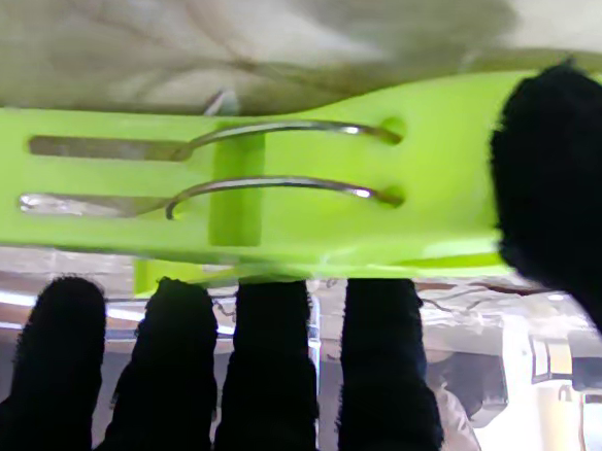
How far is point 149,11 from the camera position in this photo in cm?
8.1

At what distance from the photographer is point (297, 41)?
0.090 metres

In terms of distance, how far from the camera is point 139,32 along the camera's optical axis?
86 millimetres

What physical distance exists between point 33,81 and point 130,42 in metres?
0.024

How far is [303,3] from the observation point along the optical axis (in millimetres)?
81

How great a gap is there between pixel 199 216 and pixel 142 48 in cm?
3.2

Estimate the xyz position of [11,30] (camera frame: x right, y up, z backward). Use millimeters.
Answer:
(-46, 31, -84)

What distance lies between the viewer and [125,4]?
79 millimetres

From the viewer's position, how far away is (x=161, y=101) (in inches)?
4.21

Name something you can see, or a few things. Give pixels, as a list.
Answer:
- lime-green plastic sealing clip [219,181]

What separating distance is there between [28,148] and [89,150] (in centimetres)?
1.2

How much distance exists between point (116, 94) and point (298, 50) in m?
0.036

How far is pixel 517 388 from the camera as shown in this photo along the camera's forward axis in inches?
40.42

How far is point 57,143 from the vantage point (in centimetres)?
10.5

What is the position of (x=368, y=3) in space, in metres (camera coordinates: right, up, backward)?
(0.009, 0.031, -0.082)

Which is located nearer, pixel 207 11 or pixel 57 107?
pixel 207 11
